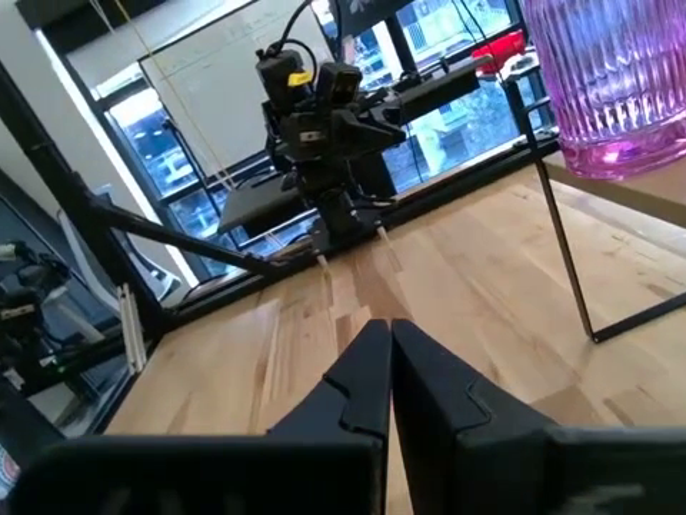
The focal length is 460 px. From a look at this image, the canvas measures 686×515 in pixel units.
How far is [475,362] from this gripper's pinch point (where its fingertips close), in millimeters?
297

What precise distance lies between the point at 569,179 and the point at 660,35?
83 mm

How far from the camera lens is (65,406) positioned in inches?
117.67

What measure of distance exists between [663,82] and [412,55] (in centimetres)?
143.6

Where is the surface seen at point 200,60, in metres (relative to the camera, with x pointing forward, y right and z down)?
(3.288, -1.011, -1.397)

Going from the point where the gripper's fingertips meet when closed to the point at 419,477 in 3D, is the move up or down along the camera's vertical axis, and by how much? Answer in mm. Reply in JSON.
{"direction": "down", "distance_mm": 19}

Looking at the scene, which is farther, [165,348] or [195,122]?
[195,122]

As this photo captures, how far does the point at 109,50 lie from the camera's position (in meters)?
3.451

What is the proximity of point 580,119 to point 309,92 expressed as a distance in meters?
0.453

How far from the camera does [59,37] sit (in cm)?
345.1

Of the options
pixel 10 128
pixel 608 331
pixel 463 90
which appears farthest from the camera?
pixel 463 90

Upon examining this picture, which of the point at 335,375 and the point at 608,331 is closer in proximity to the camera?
the point at 335,375

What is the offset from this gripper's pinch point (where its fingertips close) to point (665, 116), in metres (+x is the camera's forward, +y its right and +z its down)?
(0.098, 0.134, -0.082)

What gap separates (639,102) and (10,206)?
3683mm

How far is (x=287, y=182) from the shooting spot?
1169mm

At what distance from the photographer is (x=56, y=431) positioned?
7.468 ft

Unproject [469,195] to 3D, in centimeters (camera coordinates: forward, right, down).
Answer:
(74.8, 20.5, -10.0)

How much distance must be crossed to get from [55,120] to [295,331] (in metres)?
3.634

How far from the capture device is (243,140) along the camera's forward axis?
3460 millimetres

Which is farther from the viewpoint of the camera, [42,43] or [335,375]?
[42,43]

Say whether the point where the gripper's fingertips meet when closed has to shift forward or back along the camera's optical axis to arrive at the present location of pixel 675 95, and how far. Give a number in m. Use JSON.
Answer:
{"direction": "forward", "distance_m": 0.096}

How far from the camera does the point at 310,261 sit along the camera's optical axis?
2.564ft

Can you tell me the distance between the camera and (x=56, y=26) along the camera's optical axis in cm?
341.5

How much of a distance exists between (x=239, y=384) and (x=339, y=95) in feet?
1.237

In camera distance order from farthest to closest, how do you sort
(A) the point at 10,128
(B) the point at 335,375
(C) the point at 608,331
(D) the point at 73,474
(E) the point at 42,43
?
(E) the point at 42,43, (A) the point at 10,128, (C) the point at 608,331, (B) the point at 335,375, (D) the point at 73,474

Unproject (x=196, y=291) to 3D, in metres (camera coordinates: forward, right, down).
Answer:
(0.891, -0.281, 0.065)

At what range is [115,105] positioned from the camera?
3.533 meters
